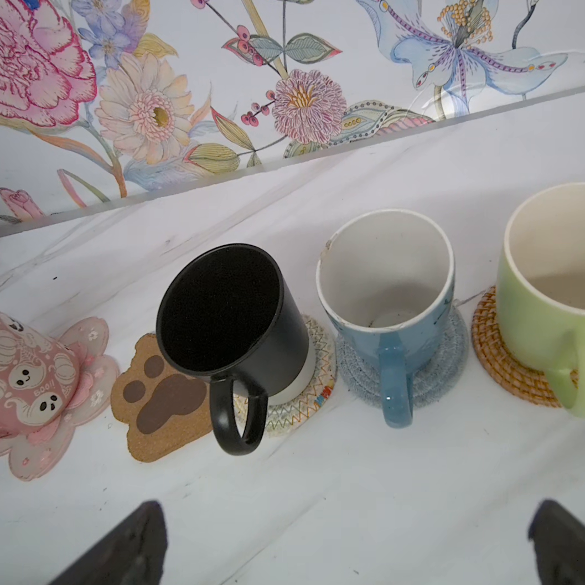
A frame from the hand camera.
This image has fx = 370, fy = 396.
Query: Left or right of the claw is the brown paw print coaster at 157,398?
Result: Hmm, left.
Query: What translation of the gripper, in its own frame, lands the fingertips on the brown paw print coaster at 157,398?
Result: Shift 16.7 cm left, 13.2 cm down and 20.9 cm forward.
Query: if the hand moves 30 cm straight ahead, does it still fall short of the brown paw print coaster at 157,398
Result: no
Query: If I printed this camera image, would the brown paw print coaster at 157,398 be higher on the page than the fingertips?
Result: Yes.
